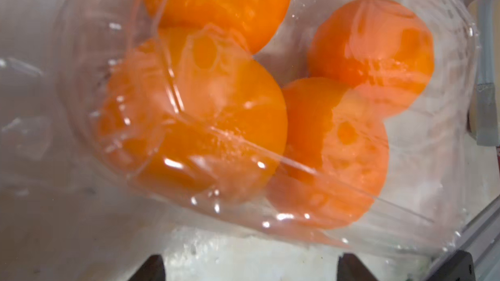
(1) In top-left-origin pixel coordinates, would checking whether the y of the orange located at (373, 44) exceeds the y of the small round bright-orange fruit located at (338, 138) return true?
Solution: no
(2) For someone looking through this camera's viewfinder, is the orange located at (373, 44) on their right or left?
Solution: right
(3) Camera's-eye view: which sideways move, left or right, would carry the gripper clear of the orange located at (373, 44)?
Solution: left
